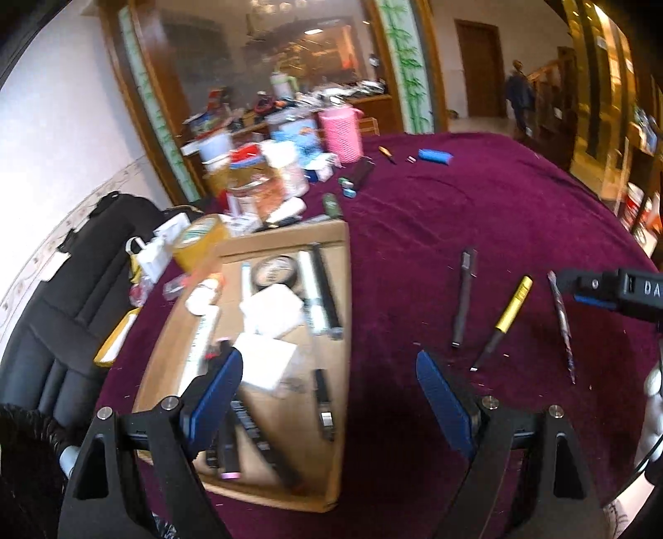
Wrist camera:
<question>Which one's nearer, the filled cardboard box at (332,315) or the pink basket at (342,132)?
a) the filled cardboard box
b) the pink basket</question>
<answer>a</answer>
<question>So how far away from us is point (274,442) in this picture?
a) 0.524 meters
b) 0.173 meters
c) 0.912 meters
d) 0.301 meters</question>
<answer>b</answer>
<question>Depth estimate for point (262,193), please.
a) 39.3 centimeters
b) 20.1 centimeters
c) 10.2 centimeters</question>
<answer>a</answer>
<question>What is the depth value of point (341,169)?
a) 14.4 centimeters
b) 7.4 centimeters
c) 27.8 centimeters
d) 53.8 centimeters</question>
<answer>d</answer>
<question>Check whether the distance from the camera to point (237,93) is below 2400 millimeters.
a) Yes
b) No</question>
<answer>a</answer>
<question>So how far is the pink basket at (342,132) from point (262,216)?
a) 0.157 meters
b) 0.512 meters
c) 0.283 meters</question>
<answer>c</answer>
